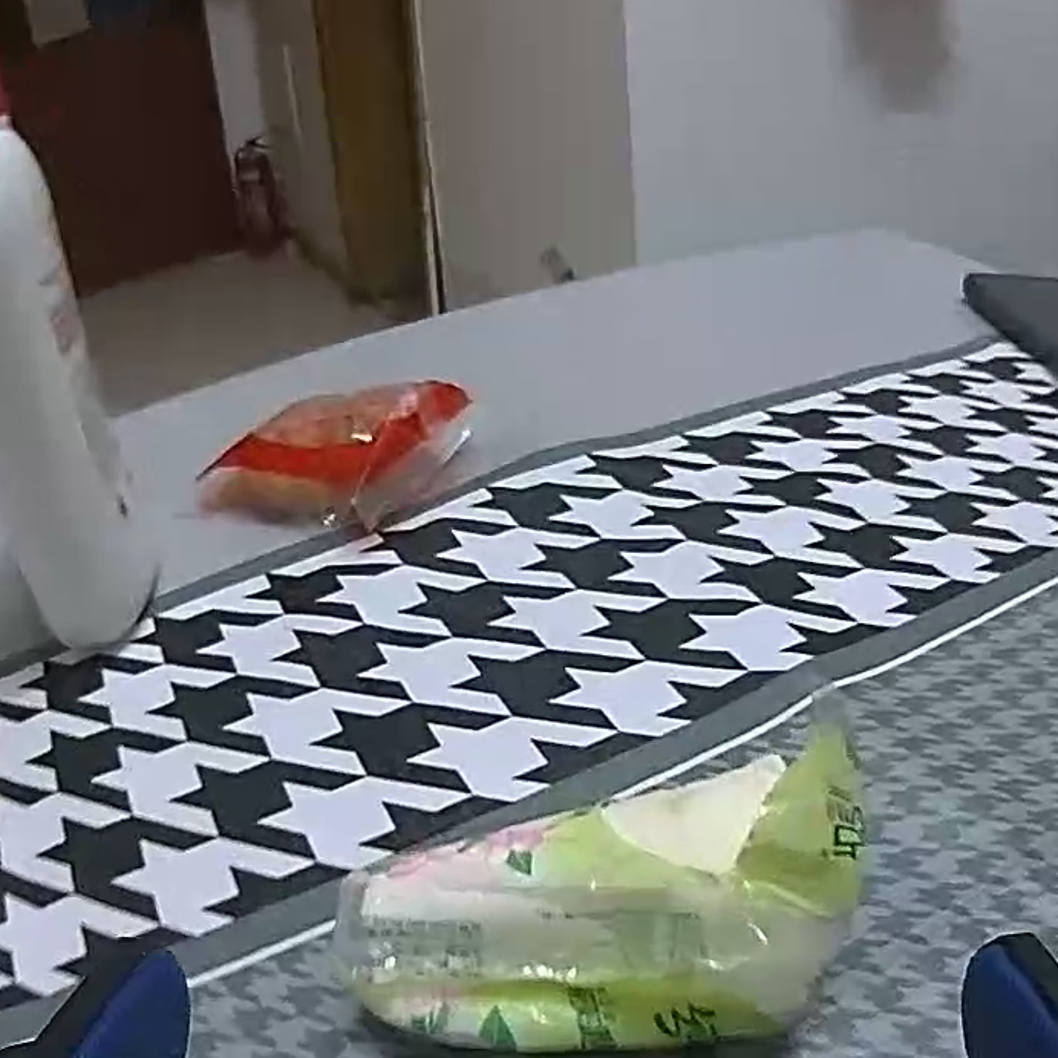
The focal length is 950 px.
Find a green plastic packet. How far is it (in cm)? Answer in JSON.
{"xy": [620, 920], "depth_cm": 14.0}
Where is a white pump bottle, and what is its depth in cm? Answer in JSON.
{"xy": [13, 369], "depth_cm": 19.1}
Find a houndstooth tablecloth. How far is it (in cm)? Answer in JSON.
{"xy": [720, 585], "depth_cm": 24.8}
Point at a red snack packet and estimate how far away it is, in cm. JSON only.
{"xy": [345, 429], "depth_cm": 28.2}
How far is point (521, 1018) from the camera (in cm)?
14.4
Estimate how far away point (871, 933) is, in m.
0.168
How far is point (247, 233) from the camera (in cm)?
314.0
